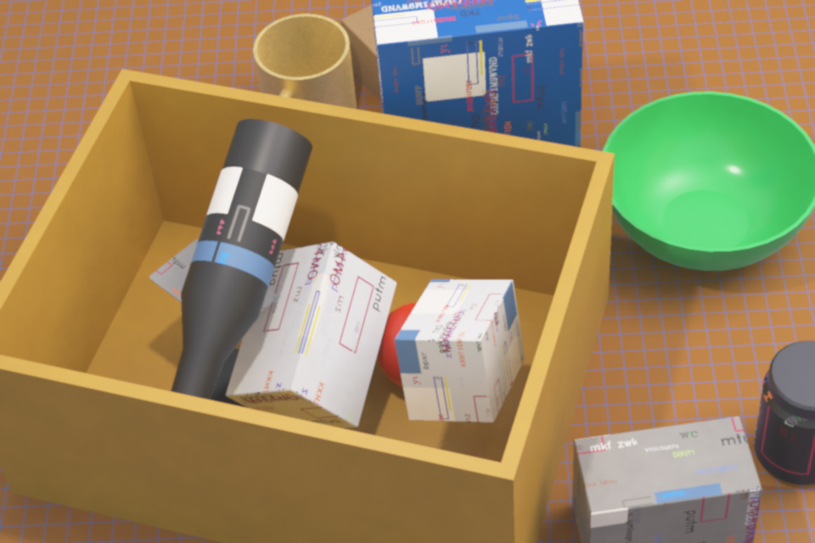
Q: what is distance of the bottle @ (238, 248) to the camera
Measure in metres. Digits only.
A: 1.30
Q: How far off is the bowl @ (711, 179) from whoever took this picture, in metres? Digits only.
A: 1.53
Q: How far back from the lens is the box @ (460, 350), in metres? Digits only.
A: 1.25
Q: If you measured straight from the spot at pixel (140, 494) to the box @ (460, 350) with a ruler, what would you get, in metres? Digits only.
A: 0.27
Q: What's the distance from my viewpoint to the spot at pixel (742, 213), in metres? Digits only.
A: 1.51
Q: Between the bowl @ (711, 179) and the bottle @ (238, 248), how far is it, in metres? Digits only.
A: 0.45
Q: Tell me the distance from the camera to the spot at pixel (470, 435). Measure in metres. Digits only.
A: 1.38
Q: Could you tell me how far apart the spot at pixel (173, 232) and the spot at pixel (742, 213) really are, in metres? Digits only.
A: 0.48
